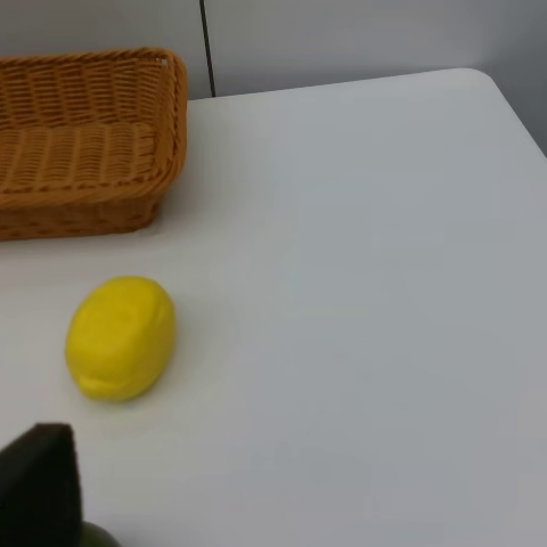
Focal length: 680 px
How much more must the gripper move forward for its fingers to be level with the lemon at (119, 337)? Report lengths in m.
around 0.260 metres
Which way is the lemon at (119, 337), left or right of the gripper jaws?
left
